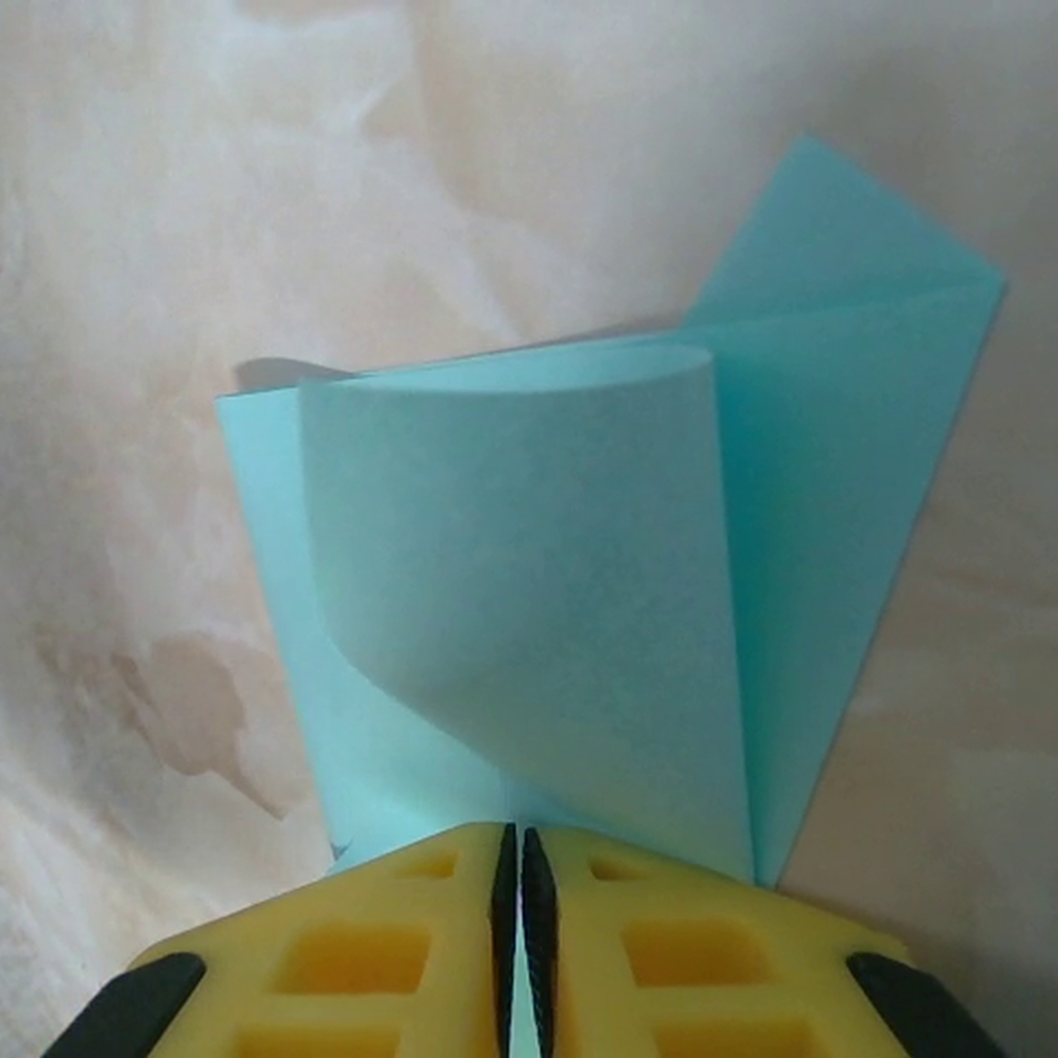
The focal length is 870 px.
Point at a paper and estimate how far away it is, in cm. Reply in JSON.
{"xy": [527, 633], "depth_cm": 8.1}
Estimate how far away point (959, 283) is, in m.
0.052
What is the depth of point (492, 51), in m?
0.068
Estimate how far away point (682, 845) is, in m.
0.079
